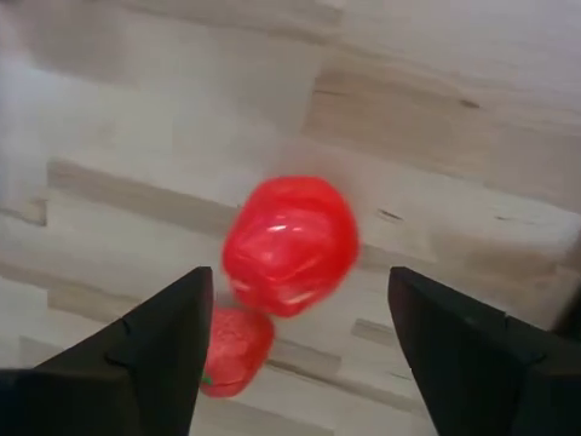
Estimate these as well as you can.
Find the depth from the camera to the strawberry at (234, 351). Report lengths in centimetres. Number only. 19.3
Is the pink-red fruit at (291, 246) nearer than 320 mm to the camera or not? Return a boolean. true
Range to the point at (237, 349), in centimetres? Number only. 19.4
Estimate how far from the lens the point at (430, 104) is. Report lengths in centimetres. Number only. 17.4
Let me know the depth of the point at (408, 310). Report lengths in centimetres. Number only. 9.7
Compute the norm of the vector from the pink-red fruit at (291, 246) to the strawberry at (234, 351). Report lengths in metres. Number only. 0.073
